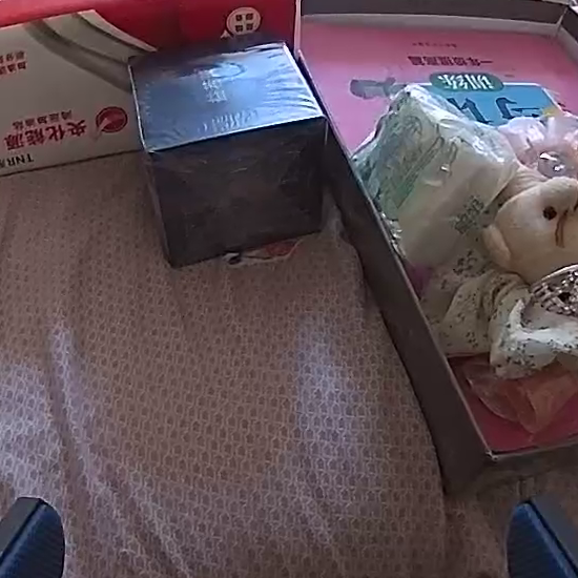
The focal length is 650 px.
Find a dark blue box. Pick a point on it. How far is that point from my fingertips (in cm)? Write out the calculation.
Where the fingertips would meet: at (289, 498), depth ≈ 13.1 cm
Dark blue box: at (234, 127), depth ≈ 24.3 cm
Ahead = object depth - fingertip depth = 24.3 - 13.1 = 11.2 cm
Right of the fingertips ≈ -2.1 cm
Down from the fingertips ≈ -11.4 cm
Distance = sqrt(ahead^2 + right^2 + down^2) = sqrt(11.2^2 + (-2.1)^2 + (-11.4)^2) = 16.1 cm
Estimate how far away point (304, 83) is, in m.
0.261
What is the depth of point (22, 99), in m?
0.276
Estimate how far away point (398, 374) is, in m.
0.254
